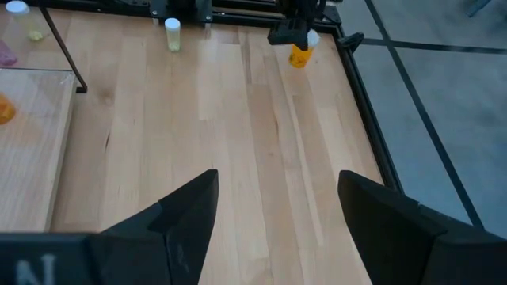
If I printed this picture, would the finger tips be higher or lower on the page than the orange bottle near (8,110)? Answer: Lower.
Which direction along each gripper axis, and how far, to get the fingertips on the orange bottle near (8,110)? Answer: 0.339 m to the left, then 0.026 m down, then 0.234 m forward.
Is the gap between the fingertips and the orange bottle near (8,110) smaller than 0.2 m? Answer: No.
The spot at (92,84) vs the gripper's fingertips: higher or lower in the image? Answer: Higher.
